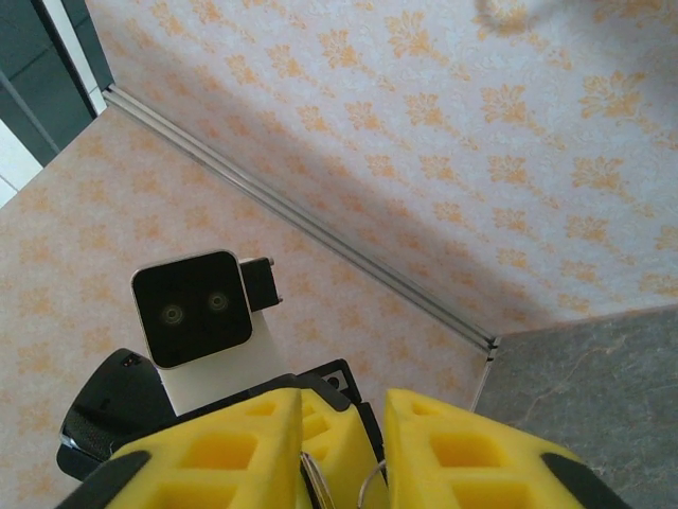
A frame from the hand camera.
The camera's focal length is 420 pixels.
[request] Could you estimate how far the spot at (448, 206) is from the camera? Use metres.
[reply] Its depth is about 0.611 metres.
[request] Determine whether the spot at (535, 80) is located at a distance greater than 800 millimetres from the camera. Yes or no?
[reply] no
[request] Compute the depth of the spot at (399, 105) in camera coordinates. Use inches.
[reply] Roughly 19.7 inches.
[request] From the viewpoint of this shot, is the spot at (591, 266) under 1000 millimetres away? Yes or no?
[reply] yes
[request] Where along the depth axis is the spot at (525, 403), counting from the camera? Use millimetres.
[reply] Estimated at 663 millimetres.
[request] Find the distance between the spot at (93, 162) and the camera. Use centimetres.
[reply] About 79.8 centimetres from the camera.
